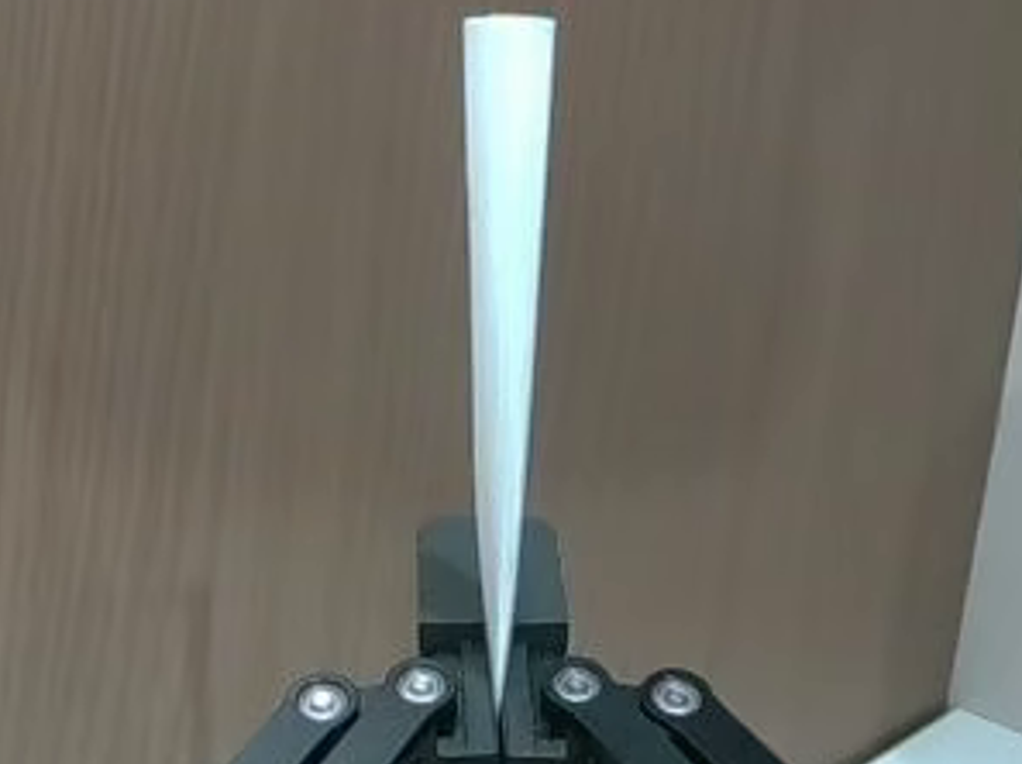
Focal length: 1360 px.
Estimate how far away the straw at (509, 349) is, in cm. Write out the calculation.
Physical size ≈ 7.4 cm
Opposite edges: (509, 15), (509, 652)
Size in pixels = 652 − 15 = 637 px
Depth = focal length × physical size / size in pixels = 1360 × 7.4 / 637 = 15.8 cm
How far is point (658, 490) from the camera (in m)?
0.514
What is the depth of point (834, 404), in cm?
60.4
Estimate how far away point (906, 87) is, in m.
0.594
